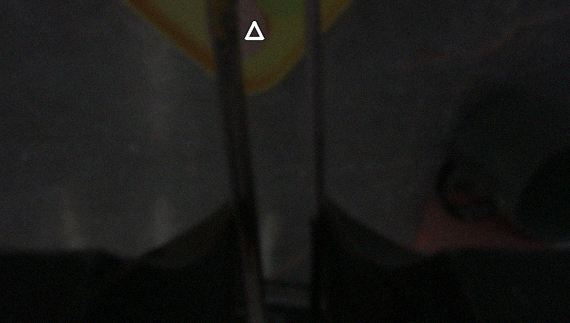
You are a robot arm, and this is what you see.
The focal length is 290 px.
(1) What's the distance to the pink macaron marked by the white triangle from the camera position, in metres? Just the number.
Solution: 0.21
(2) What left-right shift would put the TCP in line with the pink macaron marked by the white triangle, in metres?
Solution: left 0.02
